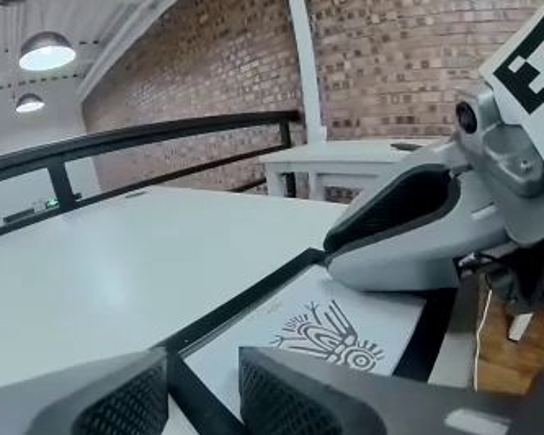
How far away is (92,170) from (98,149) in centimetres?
554.8

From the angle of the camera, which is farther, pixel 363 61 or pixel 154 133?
pixel 363 61

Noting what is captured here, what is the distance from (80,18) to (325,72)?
11.503ft

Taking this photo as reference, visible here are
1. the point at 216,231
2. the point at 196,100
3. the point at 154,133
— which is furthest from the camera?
the point at 196,100

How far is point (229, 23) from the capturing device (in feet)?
6.022

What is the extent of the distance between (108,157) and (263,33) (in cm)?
402.8

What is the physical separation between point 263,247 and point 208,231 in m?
0.096

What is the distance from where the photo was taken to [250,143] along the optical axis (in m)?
2.190

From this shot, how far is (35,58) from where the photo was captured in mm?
1250

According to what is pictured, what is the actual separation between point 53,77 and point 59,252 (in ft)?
20.579

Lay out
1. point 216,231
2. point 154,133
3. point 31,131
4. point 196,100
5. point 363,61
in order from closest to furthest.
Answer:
point 216,231
point 154,133
point 363,61
point 196,100
point 31,131

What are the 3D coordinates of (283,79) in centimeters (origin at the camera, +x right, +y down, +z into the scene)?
(12.3, -104.5, 179.1)

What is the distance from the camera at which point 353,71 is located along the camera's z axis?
1.491 metres

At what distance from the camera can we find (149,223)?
0.380 metres

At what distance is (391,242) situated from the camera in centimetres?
13.2

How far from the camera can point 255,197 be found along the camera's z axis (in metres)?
0.449

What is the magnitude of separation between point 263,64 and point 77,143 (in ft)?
5.373

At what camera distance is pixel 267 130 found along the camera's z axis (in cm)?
206.7

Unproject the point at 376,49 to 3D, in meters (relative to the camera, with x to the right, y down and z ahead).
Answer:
(0.677, -0.999, 1.366)

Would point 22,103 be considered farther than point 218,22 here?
Yes

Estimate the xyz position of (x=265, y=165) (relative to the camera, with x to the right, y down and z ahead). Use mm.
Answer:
(-25, -225, 1080)

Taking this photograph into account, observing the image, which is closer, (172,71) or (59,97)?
(172,71)

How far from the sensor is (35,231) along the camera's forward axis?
41.5cm
